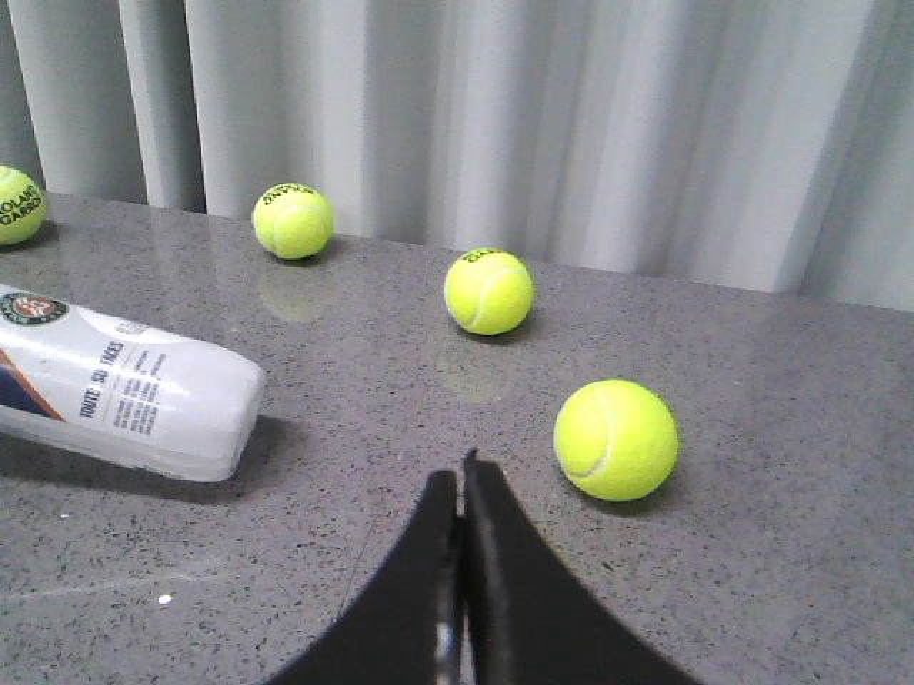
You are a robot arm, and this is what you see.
The Wilson tennis ball at [290, 217] is the target. Which way does the yellow ball at [614, 438] have to move in the image to reach it, right or left? -> left
The Wilson tennis ball at [290, 217] stays put; to reach it, must the yellow ball at [614, 438] move farther from the camera or closer to it? -> farther
The gripper's maximum opening is 20 cm. Is the Wilson tennis ball at [290, 217] narrow enough to go between the fingers? -> yes
Considering the gripper fingers open to 2.6 cm, is the yellow ball at [614, 438] too wide to fit between them? -> yes
Toward the yellow ball at [614, 438], does the Wilson tennis ball at [290, 217] need to move up or down in the image? -> down
